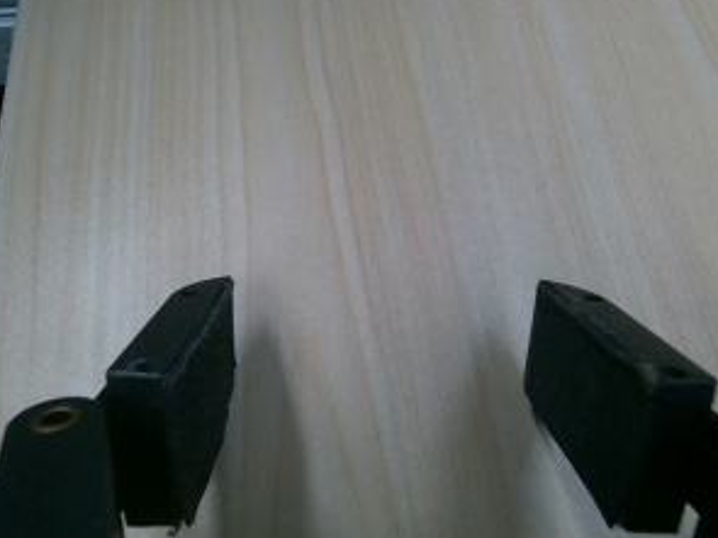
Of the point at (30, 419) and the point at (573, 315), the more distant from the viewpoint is the point at (573, 315).
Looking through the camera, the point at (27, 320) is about 0.109 meters away.
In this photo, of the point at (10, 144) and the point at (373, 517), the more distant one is the point at (10, 144).
